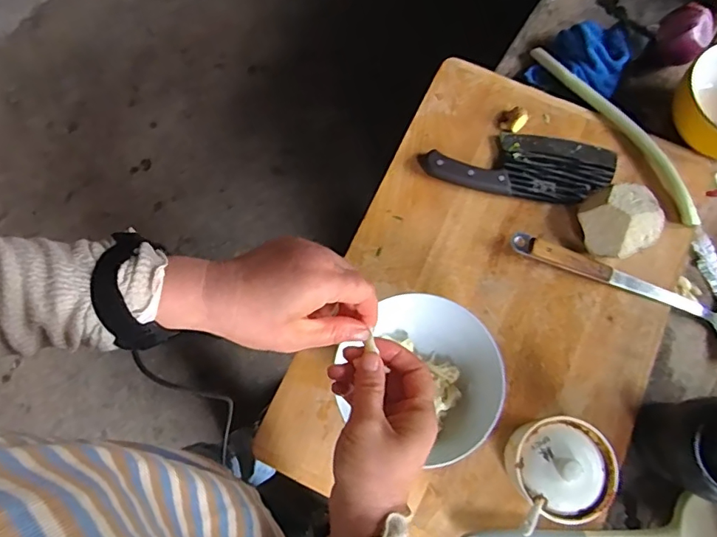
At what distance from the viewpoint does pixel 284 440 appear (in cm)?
55.5

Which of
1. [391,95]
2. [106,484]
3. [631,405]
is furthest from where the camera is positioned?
[391,95]

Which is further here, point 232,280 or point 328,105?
point 328,105

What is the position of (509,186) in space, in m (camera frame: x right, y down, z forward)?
(0.192, -0.105, 0.635)

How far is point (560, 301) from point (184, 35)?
1.417 m

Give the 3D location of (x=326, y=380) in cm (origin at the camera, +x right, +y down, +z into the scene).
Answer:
(-3.7, 12.9, 57.2)

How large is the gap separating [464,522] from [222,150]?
46.59 inches

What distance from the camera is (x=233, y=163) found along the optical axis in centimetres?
141.3

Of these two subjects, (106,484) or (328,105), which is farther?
(328,105)

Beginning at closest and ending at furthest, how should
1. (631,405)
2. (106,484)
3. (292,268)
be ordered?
1. (106,484)
2. (292,268)
3. (631,405)

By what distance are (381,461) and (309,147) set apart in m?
1.212

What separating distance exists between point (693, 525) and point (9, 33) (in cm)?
200.8

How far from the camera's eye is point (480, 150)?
2.180ft

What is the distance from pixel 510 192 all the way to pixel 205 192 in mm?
1000

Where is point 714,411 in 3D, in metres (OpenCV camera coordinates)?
(0.353, 0.142, 0.496)

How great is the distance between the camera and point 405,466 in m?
0.328

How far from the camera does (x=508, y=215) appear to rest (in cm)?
63.7

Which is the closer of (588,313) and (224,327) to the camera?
(224,327)

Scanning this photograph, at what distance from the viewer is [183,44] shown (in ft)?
4.951

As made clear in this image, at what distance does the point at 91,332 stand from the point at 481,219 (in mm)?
468

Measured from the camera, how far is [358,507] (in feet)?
1.017

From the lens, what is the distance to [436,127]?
2.213 ft

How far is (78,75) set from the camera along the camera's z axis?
58.81 inches
